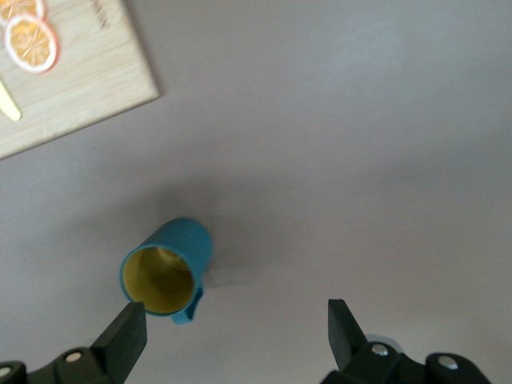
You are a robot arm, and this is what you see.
How far to the left or right of where the gripper is pointing is the cup?
A: right by 0.105 m B: left by 0.105 m
-> B
Moving forward 0.3 m along where it's aimed, does the hand stay short of the cup?
A: No B: Yes
-> A
